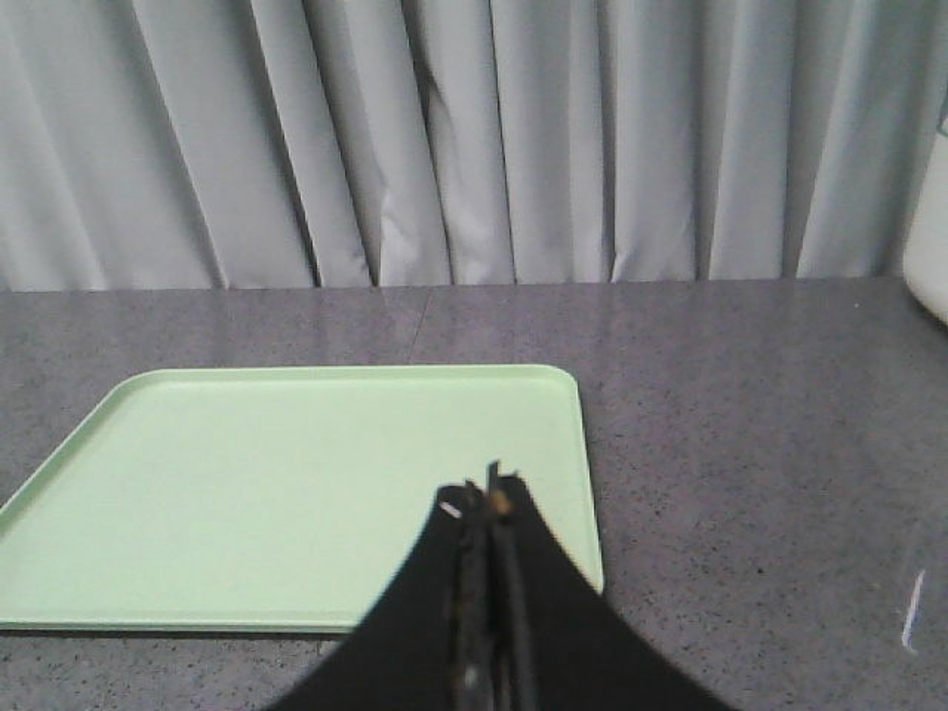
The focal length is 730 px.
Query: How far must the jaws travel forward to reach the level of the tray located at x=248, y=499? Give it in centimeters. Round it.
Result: About 31 cm, forward only.
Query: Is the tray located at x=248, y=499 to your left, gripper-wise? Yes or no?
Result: Yes
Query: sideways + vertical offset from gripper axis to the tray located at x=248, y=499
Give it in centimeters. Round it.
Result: You'd move 15 cm left and 19 cm down.
